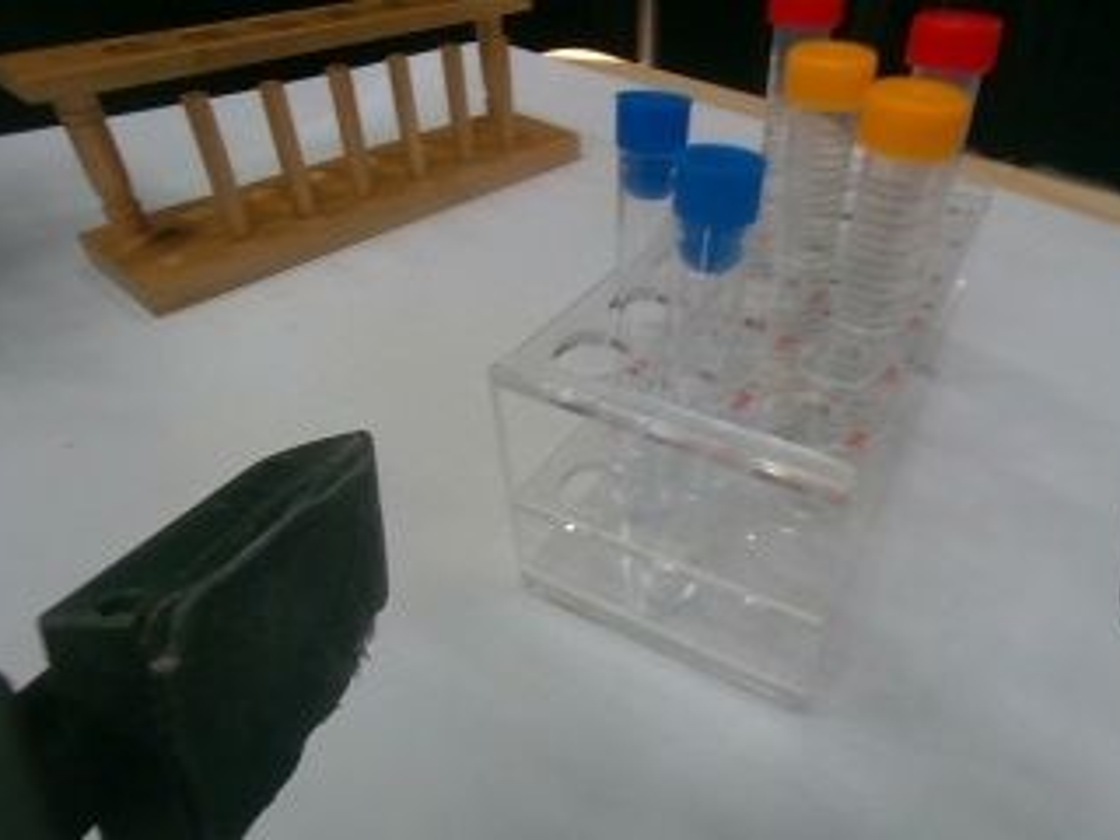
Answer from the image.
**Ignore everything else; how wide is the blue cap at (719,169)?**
about 0.014 m

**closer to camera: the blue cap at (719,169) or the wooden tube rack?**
the blue cap

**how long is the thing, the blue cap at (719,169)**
about 0.022 m

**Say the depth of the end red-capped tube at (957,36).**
about 0.178 m

